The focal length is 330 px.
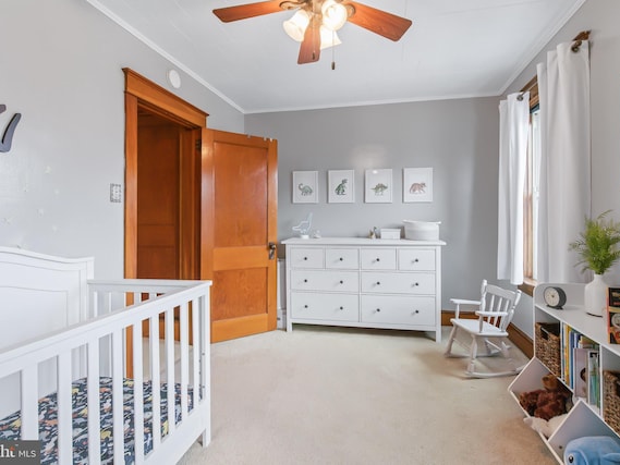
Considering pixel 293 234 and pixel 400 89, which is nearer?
pixel 400 89

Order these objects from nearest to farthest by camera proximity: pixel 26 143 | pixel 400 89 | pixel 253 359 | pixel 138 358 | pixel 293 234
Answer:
pixel 138 358 → pixel 26 143 → pixel 253 359 → pixel 400 89 → pixel 293 234

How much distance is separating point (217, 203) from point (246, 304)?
104cm

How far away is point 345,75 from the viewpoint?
2.95 metres

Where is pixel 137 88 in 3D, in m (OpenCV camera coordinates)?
(-1.18, -0.99, 2.27)

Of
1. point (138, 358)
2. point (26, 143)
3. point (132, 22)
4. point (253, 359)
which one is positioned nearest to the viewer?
point (138, 358)

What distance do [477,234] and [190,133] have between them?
3.07 m

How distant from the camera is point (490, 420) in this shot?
5.92 ft

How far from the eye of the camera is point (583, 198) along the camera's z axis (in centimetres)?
182

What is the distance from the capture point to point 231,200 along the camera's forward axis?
3199 mm

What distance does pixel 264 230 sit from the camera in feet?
11.0

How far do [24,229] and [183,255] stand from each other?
5.51 feet

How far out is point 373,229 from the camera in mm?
3611

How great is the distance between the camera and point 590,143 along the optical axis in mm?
1808

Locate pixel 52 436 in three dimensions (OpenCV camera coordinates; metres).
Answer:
(-0.90, 0.71, 1.16)

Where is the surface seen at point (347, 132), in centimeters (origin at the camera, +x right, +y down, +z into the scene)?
(42, -113, 369)

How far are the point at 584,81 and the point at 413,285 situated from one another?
1.92 m

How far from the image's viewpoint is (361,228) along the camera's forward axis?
12.1ft

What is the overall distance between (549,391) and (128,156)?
2920 millimetres

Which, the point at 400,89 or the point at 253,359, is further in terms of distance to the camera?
the point at 400,89

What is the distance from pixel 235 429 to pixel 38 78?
2.05 m

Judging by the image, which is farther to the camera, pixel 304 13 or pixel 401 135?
pixel 401 135

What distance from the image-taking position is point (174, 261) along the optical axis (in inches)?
131
